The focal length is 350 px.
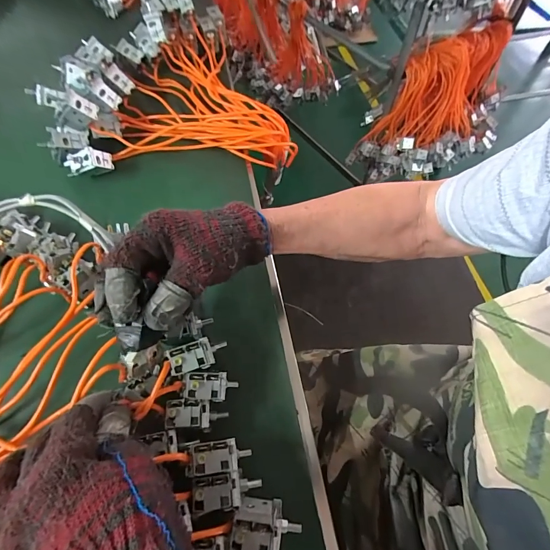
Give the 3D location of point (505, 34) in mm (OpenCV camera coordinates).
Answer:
(724, -756, 1119)

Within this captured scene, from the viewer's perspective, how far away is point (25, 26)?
2.447 ft

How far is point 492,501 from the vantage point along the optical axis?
0.673ft

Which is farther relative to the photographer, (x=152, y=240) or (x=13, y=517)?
(x=152, y=240)

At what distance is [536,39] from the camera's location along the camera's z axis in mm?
1898

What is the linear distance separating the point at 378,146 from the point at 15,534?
1189mm

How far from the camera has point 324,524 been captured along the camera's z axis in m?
0.306

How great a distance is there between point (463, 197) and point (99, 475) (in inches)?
13.48

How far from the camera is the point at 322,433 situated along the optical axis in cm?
40.9

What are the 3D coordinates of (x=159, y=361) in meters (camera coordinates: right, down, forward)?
(-0.109, 0.082, 0.325)

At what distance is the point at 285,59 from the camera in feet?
4.134

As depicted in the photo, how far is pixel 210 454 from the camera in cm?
27.5

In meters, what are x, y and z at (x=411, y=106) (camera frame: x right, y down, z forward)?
(0.402, -0.498, 1.042)

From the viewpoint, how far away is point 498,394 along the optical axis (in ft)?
0.633

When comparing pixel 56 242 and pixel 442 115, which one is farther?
pixel 442 115

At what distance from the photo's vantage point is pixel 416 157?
1061 mm

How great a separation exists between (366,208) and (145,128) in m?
0.396

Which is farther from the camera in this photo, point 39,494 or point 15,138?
point 15,138

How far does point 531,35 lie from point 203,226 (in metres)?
2.471

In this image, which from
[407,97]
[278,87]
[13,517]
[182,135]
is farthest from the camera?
[278,87]

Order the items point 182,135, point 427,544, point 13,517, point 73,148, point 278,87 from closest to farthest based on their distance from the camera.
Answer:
point 13,517 → point 427,544 → point 73,148 → point 182,135 → point 278,87

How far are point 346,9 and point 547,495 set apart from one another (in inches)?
99.69

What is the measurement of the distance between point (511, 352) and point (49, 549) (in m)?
0.282
